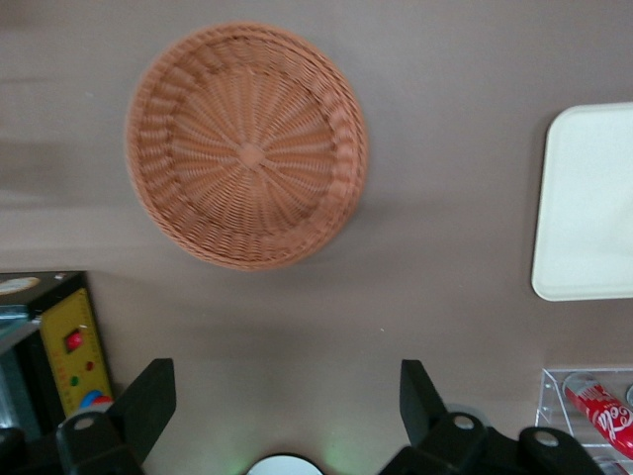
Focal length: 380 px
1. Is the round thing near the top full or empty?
It's empty
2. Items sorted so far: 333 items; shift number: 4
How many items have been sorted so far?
333 items
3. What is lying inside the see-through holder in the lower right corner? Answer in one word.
Can
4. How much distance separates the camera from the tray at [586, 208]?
Roughly 51.6 cm.
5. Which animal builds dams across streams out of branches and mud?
The beaver
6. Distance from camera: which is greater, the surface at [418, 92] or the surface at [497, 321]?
The surface at [497, 321].
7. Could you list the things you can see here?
A round woven basket, a white tray, a red can in a clear holder, a black and yellow machine, a white round object and black gripper parts.
